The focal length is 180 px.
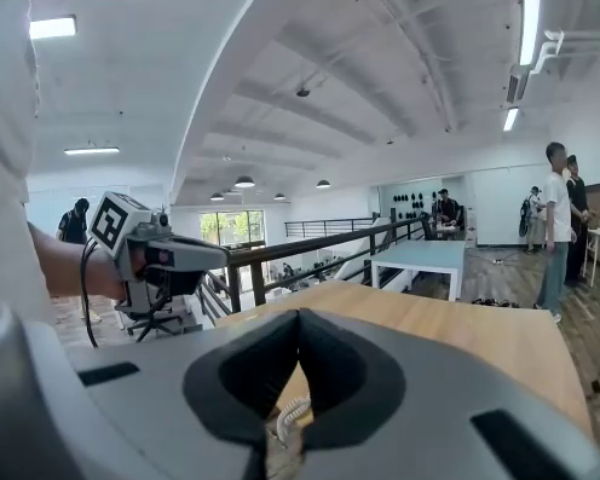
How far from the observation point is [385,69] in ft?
7.08

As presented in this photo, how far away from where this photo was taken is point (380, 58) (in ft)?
6.27

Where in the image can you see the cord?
(289, 417)

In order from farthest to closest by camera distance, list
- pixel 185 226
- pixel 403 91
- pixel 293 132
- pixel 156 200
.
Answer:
pixel 185 226
pixel 293 132
pixel 156 200
pixel 403 91

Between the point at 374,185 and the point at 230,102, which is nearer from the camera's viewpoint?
the point at 230,102

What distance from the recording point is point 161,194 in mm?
4151

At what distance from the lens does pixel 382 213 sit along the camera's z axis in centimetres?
654.3

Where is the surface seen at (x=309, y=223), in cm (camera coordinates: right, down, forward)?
(35.9, -66.7, 719.0)

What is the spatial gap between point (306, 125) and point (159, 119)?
3619mm

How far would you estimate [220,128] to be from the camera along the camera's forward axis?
377.4 cm

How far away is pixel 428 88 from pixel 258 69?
3183 millimetres

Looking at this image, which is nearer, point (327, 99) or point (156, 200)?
point (327, 99)

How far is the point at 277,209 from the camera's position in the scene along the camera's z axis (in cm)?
742.8

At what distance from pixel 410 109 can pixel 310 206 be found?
478.2 cm

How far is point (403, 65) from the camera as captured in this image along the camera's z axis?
197.6 centimetres

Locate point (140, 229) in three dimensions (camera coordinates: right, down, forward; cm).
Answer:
(-20.0, -0.9, 18.7)

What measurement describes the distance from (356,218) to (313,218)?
164.8cm

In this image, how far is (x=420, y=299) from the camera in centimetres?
78.1
